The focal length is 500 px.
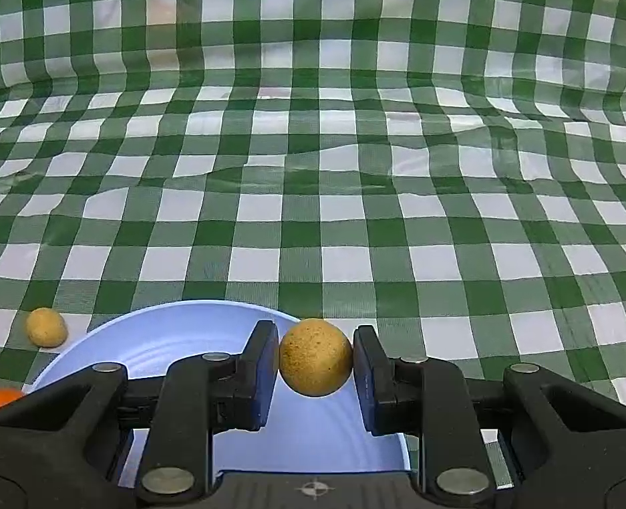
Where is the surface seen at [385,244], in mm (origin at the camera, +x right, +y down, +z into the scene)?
(52, -7, 357)

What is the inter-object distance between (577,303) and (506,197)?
0.116m

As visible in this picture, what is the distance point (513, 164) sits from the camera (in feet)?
1.409

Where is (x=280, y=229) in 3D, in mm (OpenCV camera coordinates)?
(-23, -19, 366)

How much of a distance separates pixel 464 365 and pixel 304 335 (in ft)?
0.616

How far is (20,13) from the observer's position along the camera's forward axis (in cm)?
44.9

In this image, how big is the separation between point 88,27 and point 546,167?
0.500 m

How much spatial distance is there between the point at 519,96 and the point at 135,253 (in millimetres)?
438

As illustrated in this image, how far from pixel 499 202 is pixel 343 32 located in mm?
248

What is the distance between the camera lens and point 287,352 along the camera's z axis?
138mm

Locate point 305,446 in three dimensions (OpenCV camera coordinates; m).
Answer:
(-0.004, 0.100, 0.249)

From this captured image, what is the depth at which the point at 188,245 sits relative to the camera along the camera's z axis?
352mm

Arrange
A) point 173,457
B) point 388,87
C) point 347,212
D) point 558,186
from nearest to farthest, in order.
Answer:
point 173,457 → point 347,212 → point 558,186 → point 388,87

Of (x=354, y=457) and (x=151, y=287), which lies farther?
(x=151, y=287)

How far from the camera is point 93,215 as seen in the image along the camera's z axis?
1.217ft

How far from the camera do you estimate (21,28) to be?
1.506ft

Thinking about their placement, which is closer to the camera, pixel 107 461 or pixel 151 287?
pixel 107 461

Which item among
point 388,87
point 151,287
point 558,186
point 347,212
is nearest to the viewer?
point 151,287

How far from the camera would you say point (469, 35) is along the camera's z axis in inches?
19.30

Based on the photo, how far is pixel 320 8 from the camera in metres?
0.473

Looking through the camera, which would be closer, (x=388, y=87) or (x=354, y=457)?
(x=354, y=457)

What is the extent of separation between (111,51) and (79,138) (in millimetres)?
115

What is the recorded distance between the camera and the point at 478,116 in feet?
1.547
